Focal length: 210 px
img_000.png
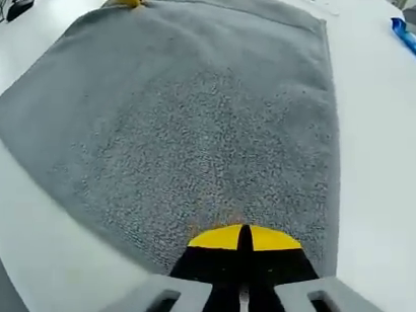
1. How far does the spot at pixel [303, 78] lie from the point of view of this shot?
18.4 cm
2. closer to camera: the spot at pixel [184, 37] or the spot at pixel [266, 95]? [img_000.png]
The spot at pixel [266, 95]
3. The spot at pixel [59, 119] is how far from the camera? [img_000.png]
15.6 cm
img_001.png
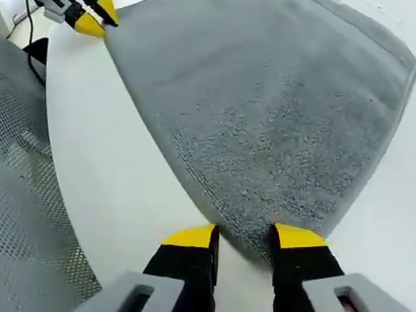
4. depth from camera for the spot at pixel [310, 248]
8.0 cm
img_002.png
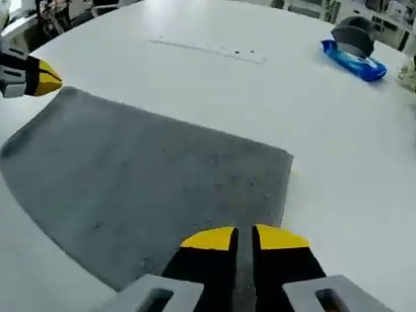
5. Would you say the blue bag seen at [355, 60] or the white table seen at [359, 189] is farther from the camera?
The blue bag
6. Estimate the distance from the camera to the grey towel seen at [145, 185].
18.9 cm
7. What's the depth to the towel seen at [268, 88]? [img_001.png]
16.8 cm
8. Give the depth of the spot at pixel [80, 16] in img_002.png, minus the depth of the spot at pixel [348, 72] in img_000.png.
141.8 cm
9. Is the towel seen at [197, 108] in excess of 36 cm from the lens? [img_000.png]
No
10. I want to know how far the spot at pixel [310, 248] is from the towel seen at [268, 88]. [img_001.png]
13.3 cm
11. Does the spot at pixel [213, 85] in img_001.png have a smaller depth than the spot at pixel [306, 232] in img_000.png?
No
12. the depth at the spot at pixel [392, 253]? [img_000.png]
10.9 cm
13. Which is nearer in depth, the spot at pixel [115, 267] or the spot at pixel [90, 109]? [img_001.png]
The spot at pixel [115, 267]
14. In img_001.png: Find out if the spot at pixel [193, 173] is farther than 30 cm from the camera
No
